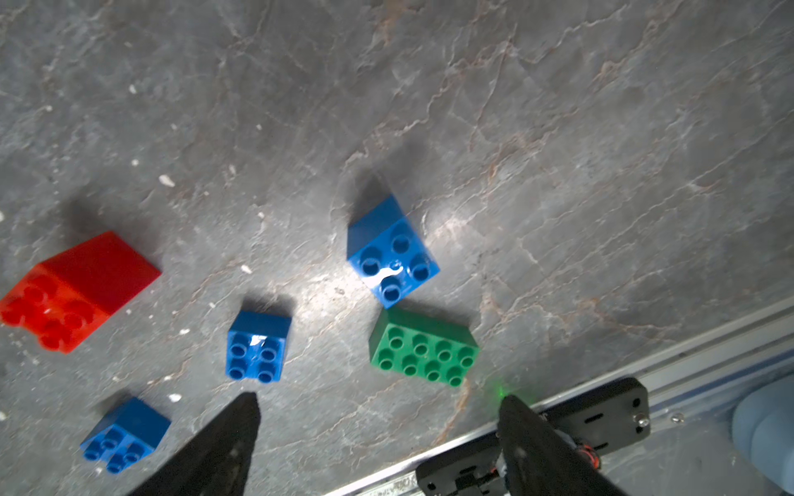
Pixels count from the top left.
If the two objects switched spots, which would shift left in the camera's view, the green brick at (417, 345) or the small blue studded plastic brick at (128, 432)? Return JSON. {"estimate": "the green brick"}
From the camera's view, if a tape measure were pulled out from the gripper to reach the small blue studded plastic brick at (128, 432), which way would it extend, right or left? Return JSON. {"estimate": "left"}
